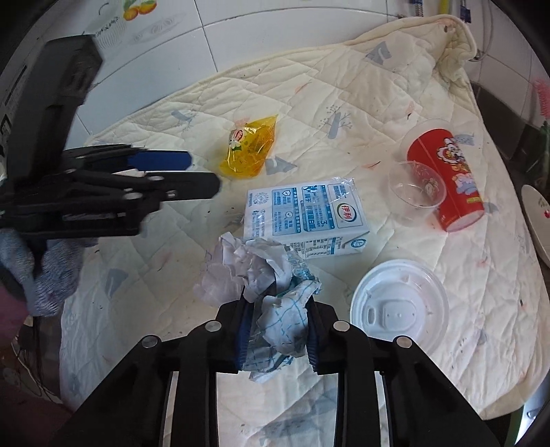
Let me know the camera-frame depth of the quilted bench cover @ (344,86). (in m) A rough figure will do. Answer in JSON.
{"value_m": 0.26}
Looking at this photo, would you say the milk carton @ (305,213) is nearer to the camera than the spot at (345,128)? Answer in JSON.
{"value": true}
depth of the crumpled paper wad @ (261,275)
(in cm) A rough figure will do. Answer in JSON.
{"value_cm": 11}
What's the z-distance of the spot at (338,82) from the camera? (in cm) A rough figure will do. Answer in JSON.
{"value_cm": 26}
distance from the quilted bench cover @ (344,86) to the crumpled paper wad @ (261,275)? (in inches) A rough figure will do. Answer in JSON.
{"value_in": 12}
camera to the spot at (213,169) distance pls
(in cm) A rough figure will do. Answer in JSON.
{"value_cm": 30}
